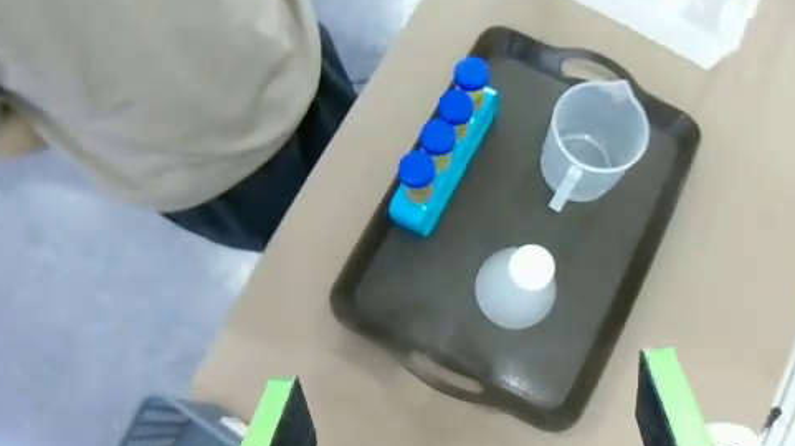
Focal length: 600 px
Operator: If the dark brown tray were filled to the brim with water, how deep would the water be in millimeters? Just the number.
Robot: 25
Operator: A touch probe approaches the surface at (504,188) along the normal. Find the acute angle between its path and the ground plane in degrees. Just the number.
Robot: 89
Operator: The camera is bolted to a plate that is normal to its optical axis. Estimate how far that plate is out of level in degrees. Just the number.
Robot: 15
